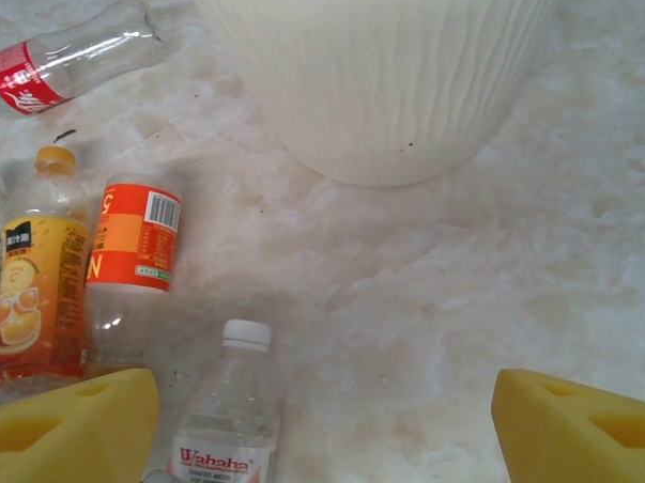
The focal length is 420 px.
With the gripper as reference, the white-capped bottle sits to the left.
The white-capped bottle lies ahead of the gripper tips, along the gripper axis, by 129 mm.
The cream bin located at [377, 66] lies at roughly 206 mm from the camera.
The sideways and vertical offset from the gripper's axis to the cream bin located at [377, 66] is 26 mm right and 55 mm up.
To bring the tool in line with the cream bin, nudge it right.
